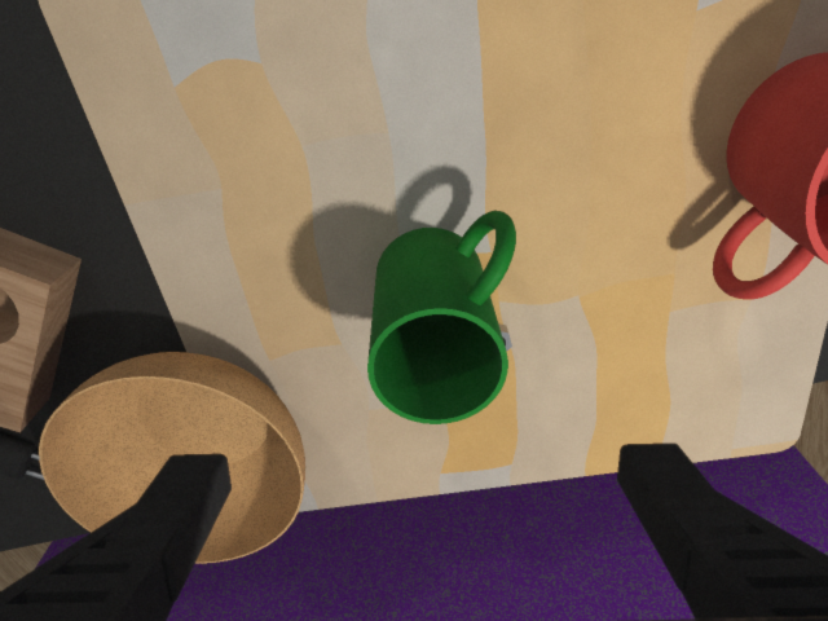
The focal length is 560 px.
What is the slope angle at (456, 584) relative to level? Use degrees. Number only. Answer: 90
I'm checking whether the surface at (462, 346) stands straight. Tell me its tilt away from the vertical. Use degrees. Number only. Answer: 0
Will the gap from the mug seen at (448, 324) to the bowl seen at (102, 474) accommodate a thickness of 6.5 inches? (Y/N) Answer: N.
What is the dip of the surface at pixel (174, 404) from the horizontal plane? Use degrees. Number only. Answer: 0
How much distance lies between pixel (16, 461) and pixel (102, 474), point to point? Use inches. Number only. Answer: 2.9
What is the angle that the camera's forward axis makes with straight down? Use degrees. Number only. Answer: 29
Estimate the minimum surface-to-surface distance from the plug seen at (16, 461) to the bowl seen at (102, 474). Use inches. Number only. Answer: 2.2
